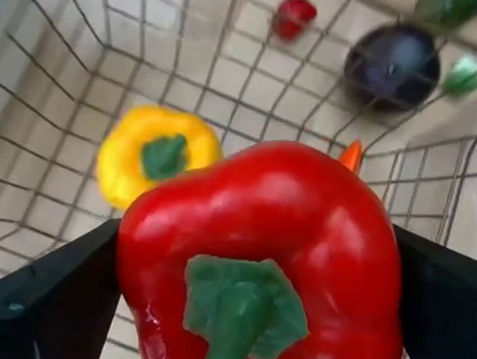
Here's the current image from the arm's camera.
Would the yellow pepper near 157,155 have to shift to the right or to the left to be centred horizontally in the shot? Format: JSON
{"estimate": "right"}
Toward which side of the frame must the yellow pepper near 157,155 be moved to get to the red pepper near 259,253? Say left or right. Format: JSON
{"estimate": "right"}
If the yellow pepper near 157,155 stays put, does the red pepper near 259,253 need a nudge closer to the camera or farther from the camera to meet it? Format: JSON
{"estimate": "farther"}
